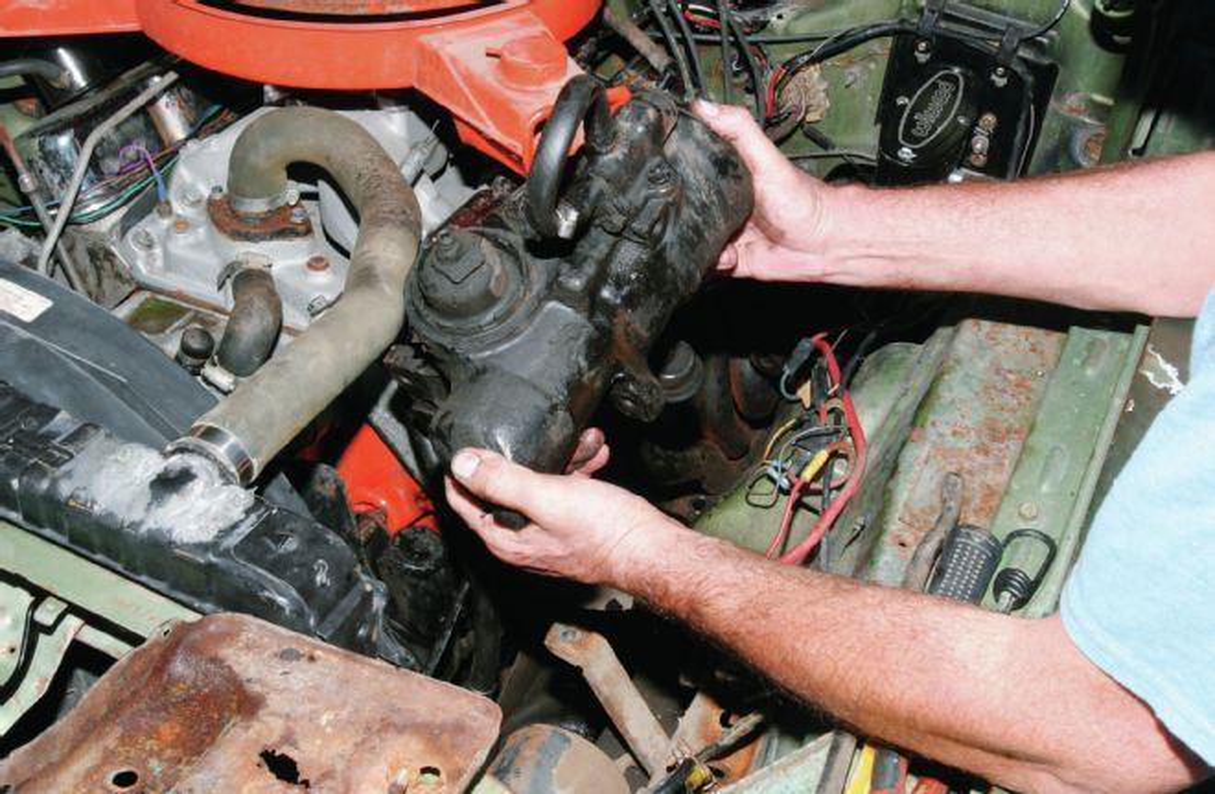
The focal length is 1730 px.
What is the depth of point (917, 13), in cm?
159.3
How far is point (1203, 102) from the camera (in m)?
1.493
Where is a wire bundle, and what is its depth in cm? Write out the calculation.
Position in the image: (816, 452)
Edges: (801, 562), (827, 334)
Size in pixels = √((827 − 801)² + (562 − 334)²) = 229 px
Physical size ≈ 20.0 cm
Distance from the camera = focal length × physical size / size in pixels = 1730 × 20.0 / 229 = 151.1 cm
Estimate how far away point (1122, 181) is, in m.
1.481
